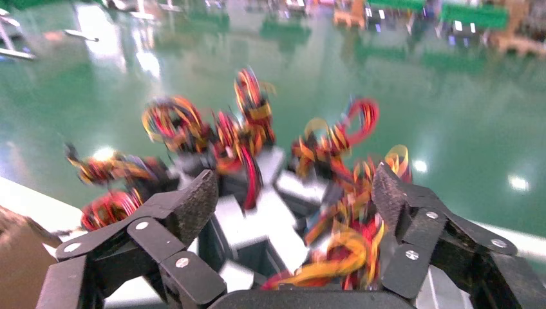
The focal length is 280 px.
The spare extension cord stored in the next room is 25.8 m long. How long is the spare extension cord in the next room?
25.8 m
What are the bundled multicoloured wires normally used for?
They are normally used to carry electricity or signals between electrical parts.
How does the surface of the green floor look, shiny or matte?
Shiny, with bright reflections
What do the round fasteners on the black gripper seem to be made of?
They seem to be made of metal.
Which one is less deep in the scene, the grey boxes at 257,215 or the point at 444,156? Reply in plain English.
The grey boxes at 257,215.
